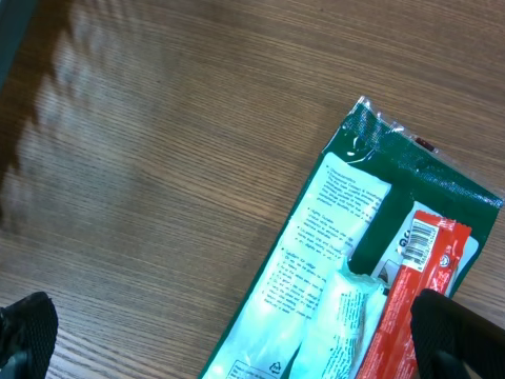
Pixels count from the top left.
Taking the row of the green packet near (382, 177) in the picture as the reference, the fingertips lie below it.
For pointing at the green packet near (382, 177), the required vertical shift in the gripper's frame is down.
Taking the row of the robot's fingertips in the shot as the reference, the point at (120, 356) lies below it.
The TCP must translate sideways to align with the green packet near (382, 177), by 10.5cm to the right.
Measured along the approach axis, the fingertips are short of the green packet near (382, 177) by 15.4cm.
